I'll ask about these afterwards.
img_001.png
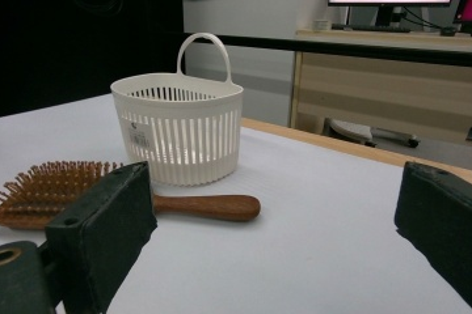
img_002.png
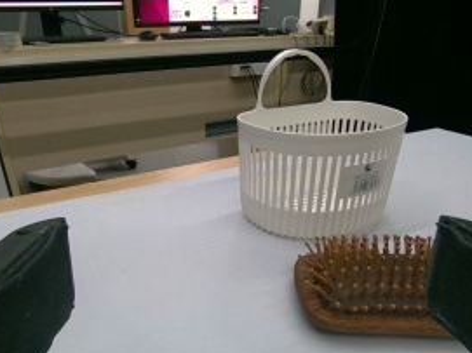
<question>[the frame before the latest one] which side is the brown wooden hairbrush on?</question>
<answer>Left</answer>
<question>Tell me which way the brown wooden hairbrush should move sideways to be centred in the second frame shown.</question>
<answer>Left</answer>
